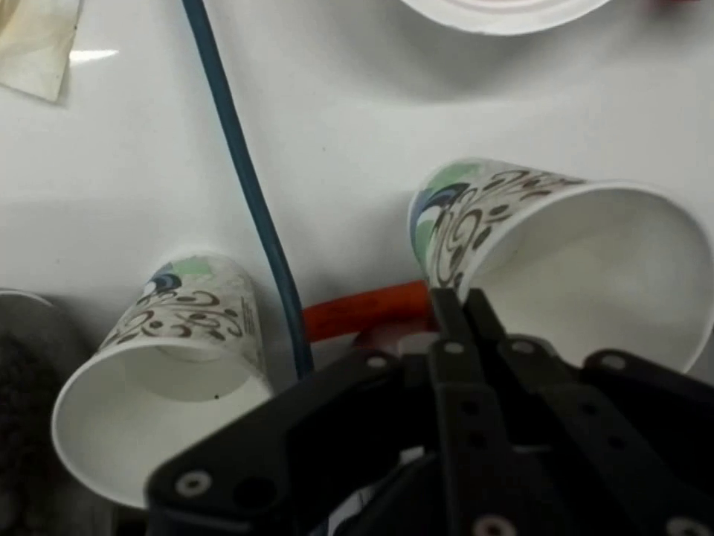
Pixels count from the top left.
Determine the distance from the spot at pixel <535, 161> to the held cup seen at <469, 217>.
~14.3 cm
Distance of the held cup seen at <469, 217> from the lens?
~19.4 cm
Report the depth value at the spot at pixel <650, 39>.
~29.2 cm
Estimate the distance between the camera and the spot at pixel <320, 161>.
~29.6 cm
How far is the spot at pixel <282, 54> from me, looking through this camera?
~26.8 cm
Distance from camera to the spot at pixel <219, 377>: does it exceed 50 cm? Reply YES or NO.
NO
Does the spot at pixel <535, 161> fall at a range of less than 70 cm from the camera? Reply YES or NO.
YES
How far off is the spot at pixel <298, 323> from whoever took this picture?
~26.6 cm
